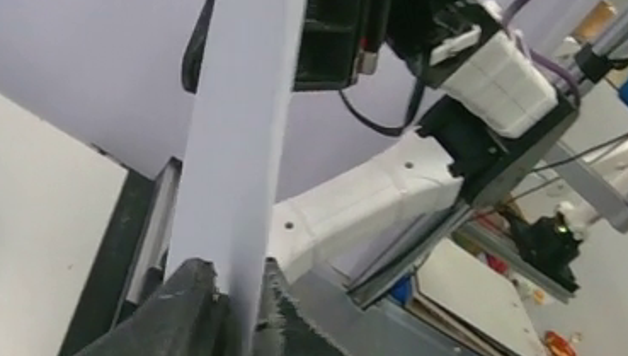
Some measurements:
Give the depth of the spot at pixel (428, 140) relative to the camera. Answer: Maybe 65.0 centimeters.
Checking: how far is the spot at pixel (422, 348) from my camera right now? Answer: The camera is 97.7 centimeters from the spot at pixel (422, 348).
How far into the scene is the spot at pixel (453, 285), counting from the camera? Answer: Its depth is about 114.1 centimeters.
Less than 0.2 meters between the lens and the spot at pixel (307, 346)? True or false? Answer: True.
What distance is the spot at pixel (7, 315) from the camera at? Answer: 57.9 centimeters from the camera.
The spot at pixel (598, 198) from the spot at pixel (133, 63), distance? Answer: Estimated: 56.0 centimeters.
